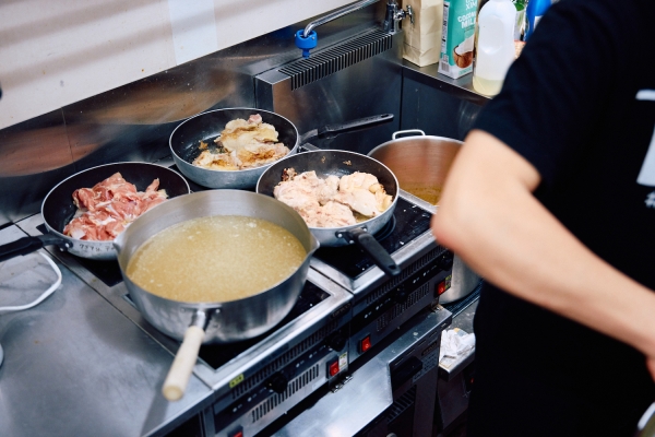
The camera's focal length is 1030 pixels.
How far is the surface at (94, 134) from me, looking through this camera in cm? Estimated at 191cm.
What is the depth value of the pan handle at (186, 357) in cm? Estimated at 139cm.
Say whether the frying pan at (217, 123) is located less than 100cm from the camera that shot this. No
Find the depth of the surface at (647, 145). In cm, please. 131cm from the camera.
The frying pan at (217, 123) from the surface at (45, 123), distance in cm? That's roughly 37cm.
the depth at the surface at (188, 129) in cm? Roughly 203cm.
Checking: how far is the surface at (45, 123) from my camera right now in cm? The camera is 183cm from the surface at (45, 123).
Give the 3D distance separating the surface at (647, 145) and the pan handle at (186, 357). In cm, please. Looks like 66cm.
